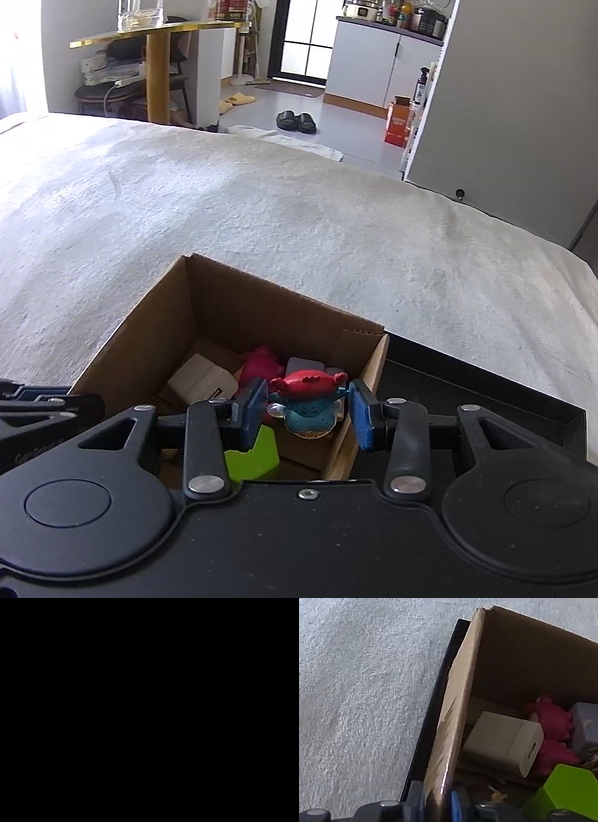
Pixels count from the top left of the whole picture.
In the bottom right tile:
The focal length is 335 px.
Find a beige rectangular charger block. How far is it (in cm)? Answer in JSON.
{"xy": [504, 744], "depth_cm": 21.5}
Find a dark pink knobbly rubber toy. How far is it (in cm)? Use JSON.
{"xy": [551, 724], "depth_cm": 23.0}
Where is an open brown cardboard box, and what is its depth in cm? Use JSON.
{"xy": [453, 733], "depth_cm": 15.2}
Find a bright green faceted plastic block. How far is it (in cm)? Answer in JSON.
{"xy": [571, 796], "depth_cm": 18.7}
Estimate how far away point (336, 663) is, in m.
0.281
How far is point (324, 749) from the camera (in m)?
0.237
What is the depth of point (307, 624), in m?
0.304
